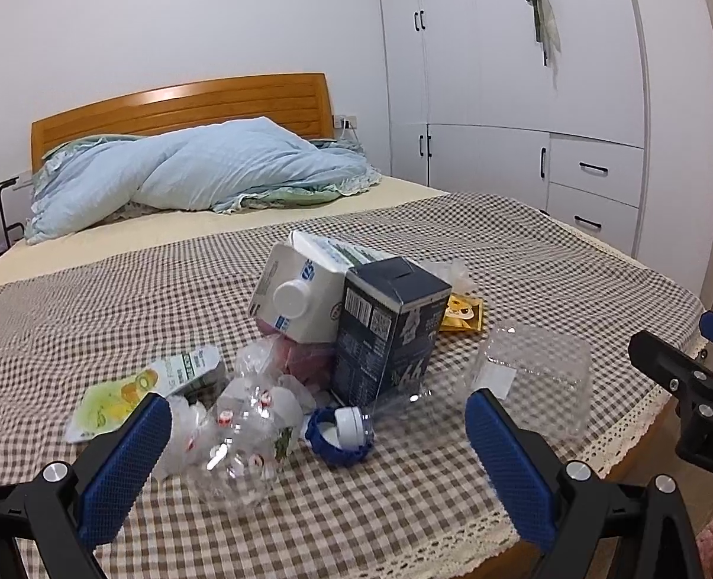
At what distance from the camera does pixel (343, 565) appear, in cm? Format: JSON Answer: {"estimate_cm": 18.3}
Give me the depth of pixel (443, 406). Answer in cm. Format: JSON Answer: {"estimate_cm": 32.7}
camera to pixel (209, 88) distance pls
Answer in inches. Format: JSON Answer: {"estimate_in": 65.8}
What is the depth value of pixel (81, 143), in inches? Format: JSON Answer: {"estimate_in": 51.3}
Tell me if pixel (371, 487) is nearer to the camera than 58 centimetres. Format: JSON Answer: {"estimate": true}
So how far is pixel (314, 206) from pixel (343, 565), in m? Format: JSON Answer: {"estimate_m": 1.061}
